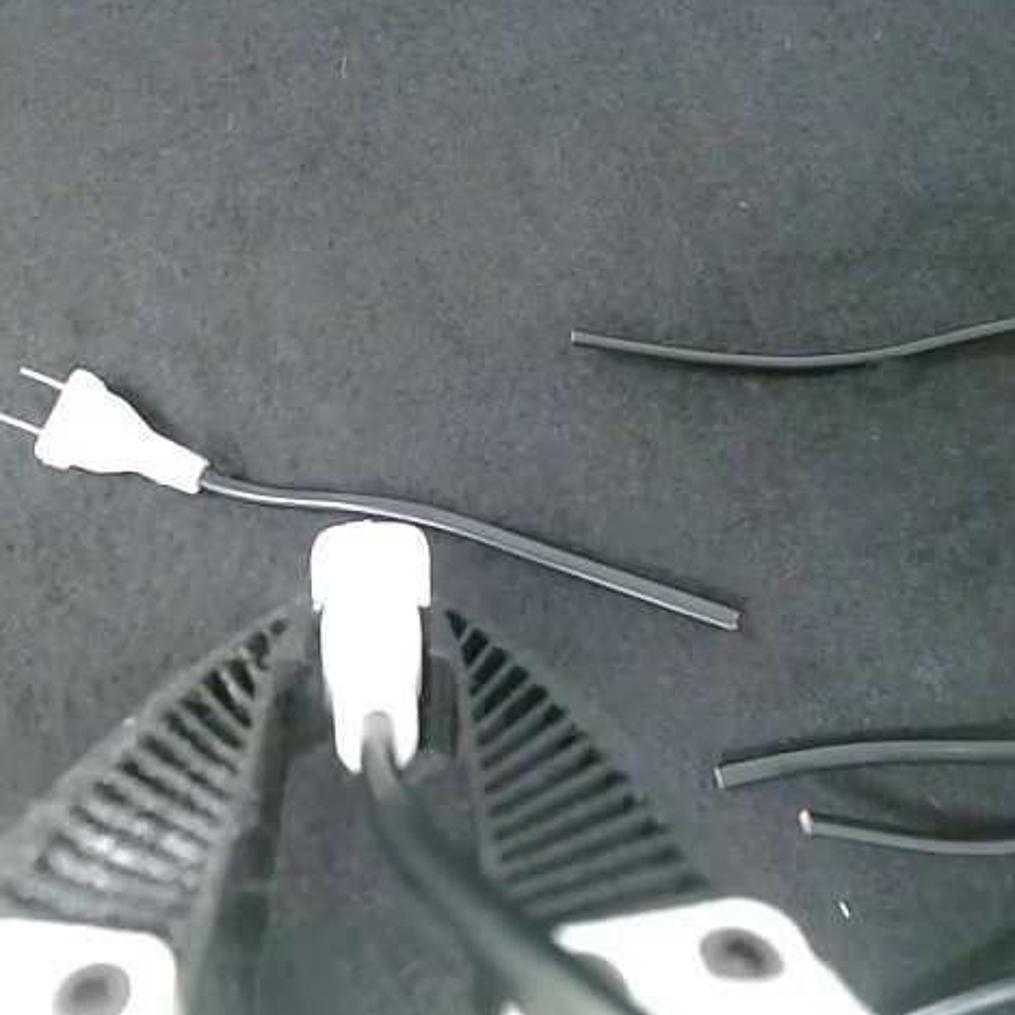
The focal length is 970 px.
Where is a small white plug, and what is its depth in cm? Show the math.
Location: (94, 433)
Edges: (80, 469), (129, 405)
Size in the image = √((129 - 80)² + (469 - 405)²) = 81 px
Actual size ≈ 2.0 cm
Distance from the camera = focal length · actual size / size in the image = 970 · 2.0 / 81 = 24.0 cm
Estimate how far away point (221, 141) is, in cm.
24.7
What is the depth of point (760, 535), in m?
0.210
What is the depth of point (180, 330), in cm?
24.4
